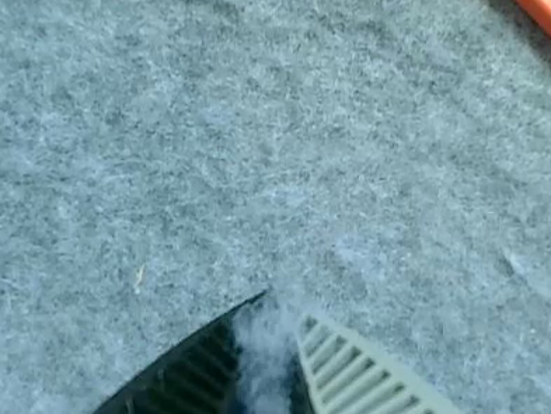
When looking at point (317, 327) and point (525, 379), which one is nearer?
point (317, 327)

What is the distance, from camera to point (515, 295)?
15.8 cm

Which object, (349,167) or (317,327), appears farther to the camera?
(349,167)

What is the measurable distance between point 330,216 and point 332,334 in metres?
0.04

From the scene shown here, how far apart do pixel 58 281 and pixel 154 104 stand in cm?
4.9

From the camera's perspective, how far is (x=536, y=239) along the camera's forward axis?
15.7cm

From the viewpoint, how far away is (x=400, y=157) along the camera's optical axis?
15.8cm

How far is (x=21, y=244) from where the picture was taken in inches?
6.28

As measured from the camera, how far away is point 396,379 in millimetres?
102

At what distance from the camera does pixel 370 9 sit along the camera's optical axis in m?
0.16

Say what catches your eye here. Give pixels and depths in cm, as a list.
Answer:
- grey carpeted counter [145, 87]: 15.8 cm

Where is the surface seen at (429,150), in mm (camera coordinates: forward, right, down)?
(158, 39, -14)

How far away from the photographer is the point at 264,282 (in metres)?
0.16

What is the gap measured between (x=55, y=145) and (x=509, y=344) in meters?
0.12

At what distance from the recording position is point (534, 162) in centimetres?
15.7

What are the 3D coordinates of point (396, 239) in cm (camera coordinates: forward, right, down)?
(15.8, 3.0, 0.8)

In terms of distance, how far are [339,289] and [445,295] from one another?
0.03m
